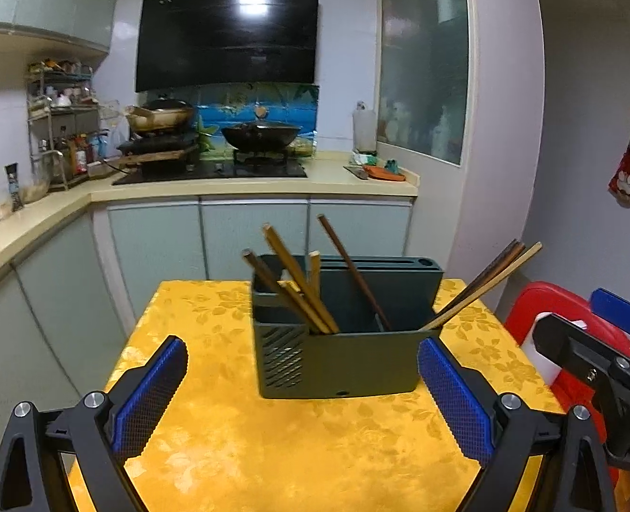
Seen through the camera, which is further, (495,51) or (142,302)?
(142,302)

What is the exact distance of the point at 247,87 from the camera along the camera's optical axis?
1.228 meters

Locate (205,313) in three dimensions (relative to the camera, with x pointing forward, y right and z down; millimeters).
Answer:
(469, -185, 98)

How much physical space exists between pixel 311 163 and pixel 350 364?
1.109 meters

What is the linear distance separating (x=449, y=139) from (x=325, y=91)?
76.9cm

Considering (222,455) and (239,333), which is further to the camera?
(239,333)

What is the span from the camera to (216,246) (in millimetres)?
980

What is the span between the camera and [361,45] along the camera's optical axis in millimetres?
1202

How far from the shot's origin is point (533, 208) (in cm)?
175.7

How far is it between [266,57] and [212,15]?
34.0 centimetres

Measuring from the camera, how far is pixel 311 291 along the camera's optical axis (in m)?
0.235

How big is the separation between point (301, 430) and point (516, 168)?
2.945 feet

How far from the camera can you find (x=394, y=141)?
1202 millimetres

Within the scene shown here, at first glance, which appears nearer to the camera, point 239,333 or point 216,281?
point 239,333

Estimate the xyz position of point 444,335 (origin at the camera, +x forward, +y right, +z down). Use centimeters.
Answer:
(45.3, 22.1, 13.3)

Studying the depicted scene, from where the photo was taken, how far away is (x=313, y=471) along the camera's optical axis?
0.246 metres

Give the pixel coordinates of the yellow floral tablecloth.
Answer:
[282,472]

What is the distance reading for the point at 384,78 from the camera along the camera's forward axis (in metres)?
1.220
